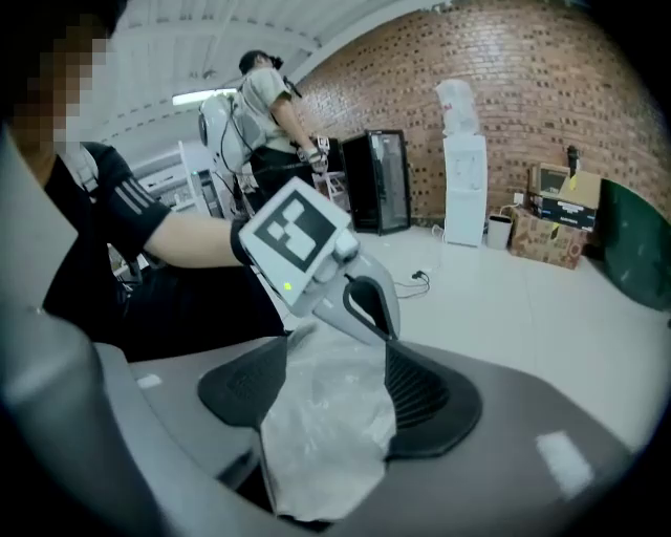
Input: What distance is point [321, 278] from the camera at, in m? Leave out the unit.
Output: 0.140
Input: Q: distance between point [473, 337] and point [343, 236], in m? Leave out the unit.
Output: 0.717
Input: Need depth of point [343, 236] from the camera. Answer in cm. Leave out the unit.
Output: 13.9
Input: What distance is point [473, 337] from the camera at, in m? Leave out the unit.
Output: 0.481
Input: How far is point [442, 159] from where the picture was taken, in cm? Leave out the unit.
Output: 118.1
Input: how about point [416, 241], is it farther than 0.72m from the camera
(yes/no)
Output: Yes.
